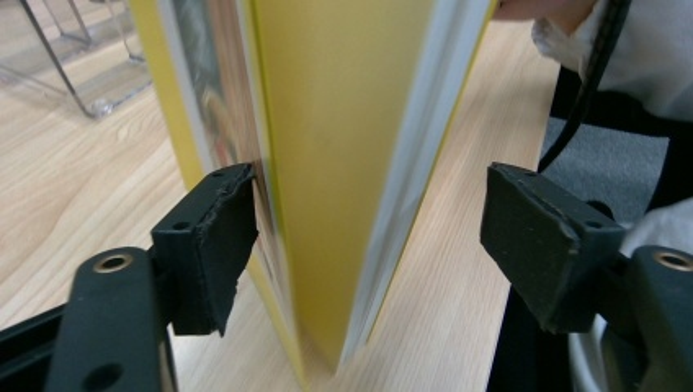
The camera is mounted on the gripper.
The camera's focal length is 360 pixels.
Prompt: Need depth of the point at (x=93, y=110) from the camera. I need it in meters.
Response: About 0.270 m.

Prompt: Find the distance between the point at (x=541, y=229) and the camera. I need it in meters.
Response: That's 0.071 m.

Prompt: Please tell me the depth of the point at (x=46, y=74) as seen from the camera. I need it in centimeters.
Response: 30.3 cm.

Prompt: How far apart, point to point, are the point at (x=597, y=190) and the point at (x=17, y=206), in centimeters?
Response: ~137.9 cm

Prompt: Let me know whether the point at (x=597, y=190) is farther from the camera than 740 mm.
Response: yes

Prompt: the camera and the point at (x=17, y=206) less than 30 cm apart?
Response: yes

